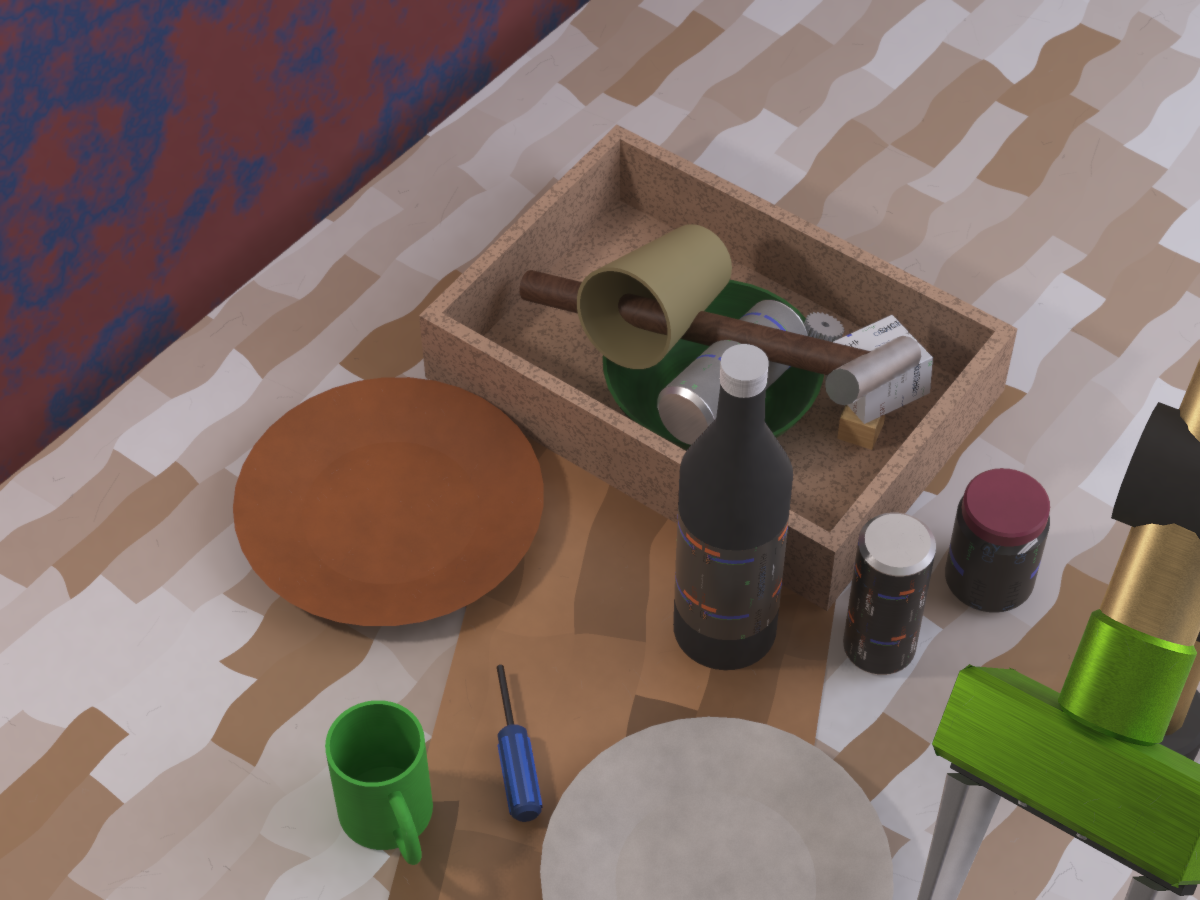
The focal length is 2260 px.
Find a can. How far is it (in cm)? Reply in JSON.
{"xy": [888, 592], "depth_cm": 154.6}
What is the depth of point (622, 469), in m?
1.712
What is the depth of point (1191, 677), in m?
1.504
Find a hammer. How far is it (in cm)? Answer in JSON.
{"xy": [778, 344], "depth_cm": 168.3}
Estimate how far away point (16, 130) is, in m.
1.644
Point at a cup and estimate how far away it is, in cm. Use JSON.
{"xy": [676, 284], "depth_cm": 169.0}
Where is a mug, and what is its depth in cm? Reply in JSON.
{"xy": [375, 757], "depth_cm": 157.1}
